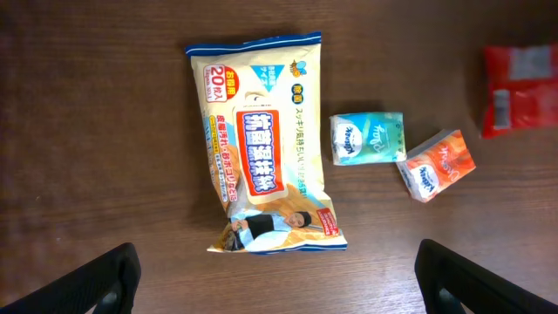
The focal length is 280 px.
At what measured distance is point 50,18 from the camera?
281 millimetres

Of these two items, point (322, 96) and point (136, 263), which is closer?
point (136, 263)

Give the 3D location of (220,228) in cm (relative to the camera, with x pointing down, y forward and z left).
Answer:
(7.6, 30.1, 6.3)

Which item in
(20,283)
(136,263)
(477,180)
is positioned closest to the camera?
(136,263)

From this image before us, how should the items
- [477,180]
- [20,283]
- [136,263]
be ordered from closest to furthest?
[136,263] → [20,283] → [477,180]

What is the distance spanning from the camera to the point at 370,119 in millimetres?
298

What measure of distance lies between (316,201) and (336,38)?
0.183 m

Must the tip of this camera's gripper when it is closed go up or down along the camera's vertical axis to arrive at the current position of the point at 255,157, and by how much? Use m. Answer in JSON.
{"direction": "up", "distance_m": 0.034}

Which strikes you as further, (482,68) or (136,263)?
(482,68)

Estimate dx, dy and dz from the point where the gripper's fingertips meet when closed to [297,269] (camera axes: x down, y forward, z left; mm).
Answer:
(90, 216, -22)

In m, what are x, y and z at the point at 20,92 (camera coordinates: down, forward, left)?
(-0.065, 0.277, 0.255)

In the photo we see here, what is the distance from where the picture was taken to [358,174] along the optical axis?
12.67 inches

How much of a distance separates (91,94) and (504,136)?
18.75 inches

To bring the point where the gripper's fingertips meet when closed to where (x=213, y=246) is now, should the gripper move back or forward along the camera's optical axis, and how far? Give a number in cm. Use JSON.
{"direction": "forward", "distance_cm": 16.9}

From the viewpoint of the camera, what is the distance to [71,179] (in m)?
0.282

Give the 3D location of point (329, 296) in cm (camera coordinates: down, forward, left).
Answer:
(15.6, 31.6, -5.6)

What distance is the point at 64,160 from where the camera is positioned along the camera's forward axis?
281 millimetres

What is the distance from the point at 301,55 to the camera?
283 millimetres

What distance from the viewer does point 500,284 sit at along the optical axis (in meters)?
0.068

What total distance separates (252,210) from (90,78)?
21.3cm

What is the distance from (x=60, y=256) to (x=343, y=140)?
308 mm

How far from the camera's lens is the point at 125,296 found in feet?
0.284

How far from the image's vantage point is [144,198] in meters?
0.291

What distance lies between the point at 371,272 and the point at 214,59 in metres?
0.288

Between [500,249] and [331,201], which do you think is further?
[500,249]

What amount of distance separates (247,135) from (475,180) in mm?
283

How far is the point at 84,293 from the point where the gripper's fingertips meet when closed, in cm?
5.4
